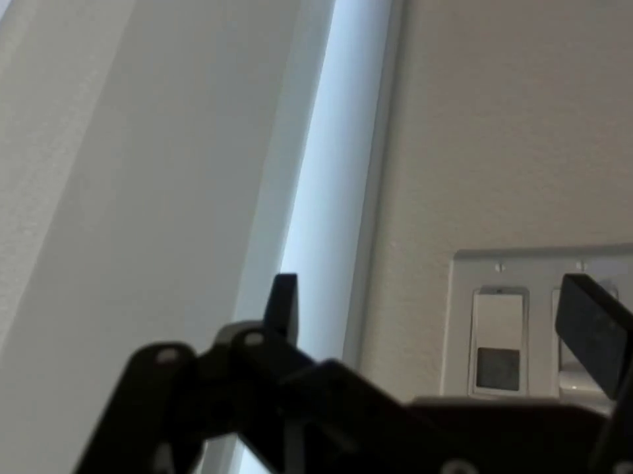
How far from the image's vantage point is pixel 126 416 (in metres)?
0.091

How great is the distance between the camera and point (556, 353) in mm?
266

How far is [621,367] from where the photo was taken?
124mm

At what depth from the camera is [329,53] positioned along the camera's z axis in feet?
1.317

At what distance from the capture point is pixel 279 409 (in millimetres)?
98

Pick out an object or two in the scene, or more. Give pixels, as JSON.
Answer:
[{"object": "wall", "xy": [569, 165]}, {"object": "switch plate", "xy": [540, 316]}]

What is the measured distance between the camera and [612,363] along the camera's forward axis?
0.127m

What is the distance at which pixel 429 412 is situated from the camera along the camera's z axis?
0.300 feet

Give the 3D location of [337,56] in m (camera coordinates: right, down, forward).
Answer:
(0.018, -0.151, 0.403)

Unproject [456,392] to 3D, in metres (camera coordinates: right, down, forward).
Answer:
(0.084, 0.093, 0.286)

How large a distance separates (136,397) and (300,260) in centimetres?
25.3

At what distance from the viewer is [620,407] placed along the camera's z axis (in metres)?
0.083
